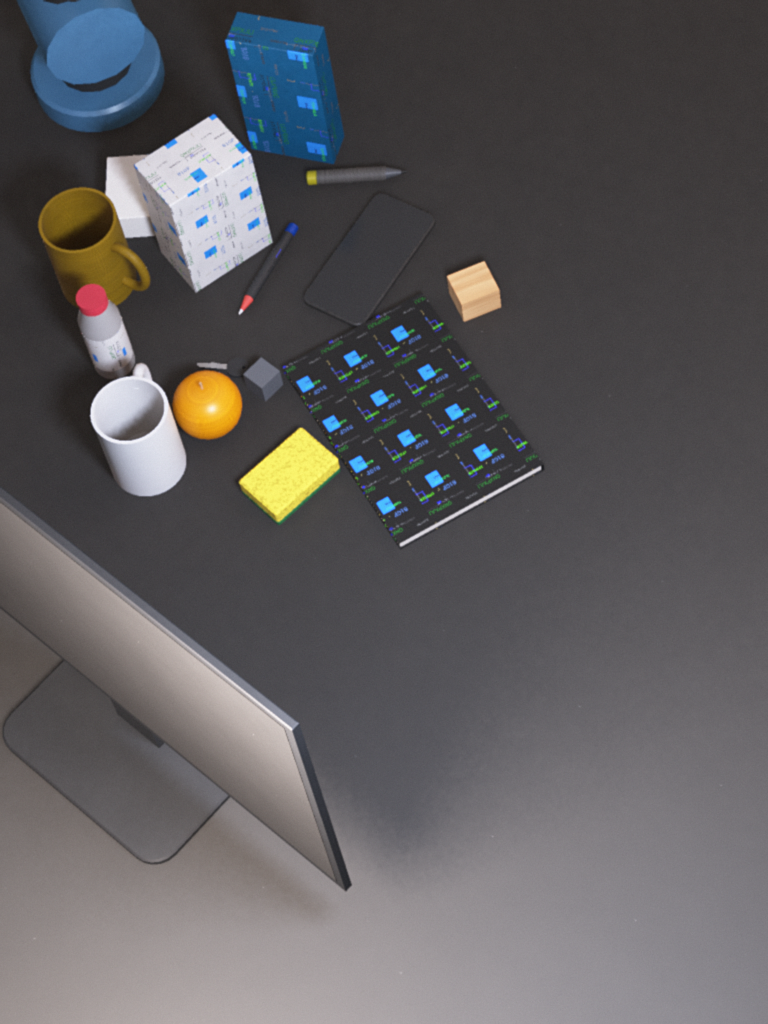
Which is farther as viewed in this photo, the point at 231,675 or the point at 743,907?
the point at 743,907

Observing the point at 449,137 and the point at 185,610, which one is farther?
the point at 449,137

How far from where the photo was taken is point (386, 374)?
2.461 meters

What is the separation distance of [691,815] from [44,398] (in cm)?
79.1

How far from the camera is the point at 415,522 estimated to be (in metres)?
2.377

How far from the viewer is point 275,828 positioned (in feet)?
6.973

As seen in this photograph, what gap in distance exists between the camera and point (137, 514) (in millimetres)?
2427

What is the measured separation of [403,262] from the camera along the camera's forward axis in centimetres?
252.8

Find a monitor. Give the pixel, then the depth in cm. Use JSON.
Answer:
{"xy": [146, 712], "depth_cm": 215.0}

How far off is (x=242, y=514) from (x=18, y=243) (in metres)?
0.422

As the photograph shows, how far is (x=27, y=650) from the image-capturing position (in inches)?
93.20

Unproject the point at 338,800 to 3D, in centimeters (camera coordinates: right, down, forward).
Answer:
(-4.2, 26.7, 226.1)

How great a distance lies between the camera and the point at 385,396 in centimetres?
244.9

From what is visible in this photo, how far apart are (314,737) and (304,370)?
397 mm

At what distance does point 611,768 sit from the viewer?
2.250 metres

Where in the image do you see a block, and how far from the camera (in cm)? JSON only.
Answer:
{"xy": [263, 379], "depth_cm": 245.6}

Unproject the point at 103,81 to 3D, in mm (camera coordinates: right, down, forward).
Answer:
(-302, -463, 2630)

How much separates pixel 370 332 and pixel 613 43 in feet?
1.465

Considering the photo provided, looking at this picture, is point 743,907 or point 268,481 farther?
point 268,481
